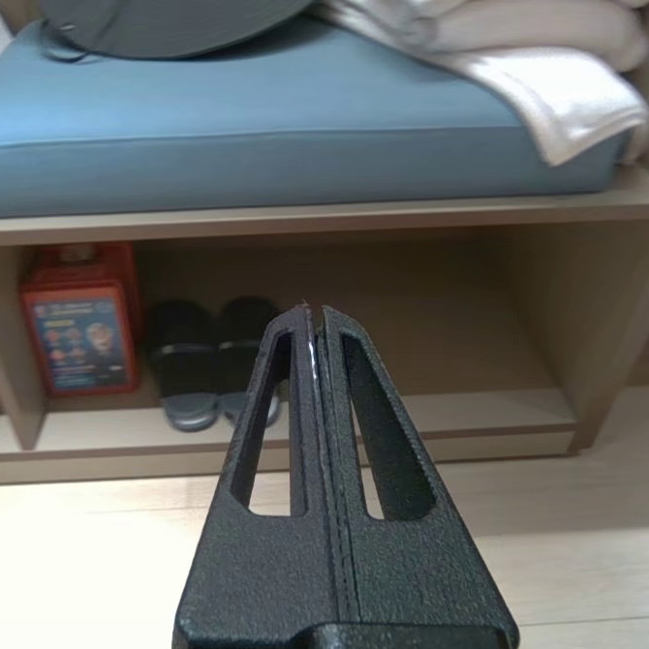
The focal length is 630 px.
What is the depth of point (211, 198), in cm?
66.8
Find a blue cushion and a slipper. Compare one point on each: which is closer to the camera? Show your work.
Blue cushion: pixel (297, 119), depth ≈ 63.9 cm
Slipper: pixel (181, 332), depth ≈ 101.3 cm
Comparison: 63.9 < 101.3
Answer: blue cushion
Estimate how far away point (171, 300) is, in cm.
108.5
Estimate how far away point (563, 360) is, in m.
0.945
